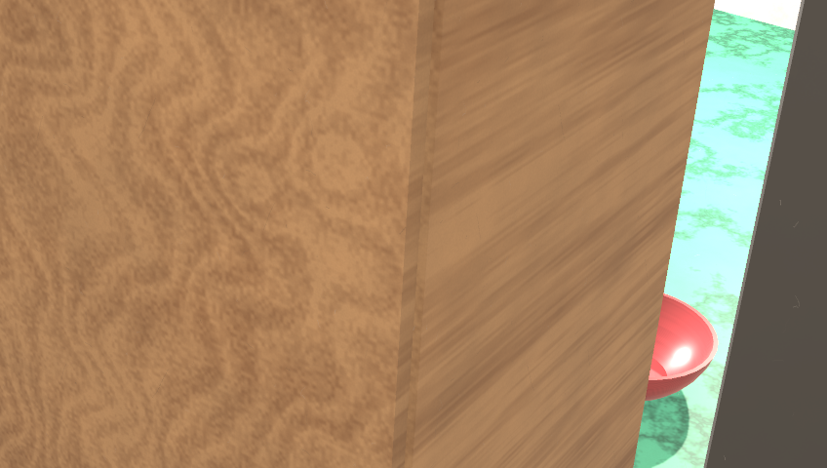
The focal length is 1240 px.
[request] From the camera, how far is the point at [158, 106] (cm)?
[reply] 44.9 centimeters
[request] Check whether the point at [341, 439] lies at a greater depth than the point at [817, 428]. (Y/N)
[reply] N
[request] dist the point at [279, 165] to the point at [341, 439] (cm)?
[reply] 10.7 centimeters
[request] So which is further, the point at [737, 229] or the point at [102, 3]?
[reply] the point at [737, 229]
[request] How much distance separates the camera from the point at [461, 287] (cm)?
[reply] 44.3 centimeters
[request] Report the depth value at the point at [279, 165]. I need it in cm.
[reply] 42.5 centimeters
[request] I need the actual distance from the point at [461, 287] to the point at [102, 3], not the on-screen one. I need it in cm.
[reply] 16.5 centimeters
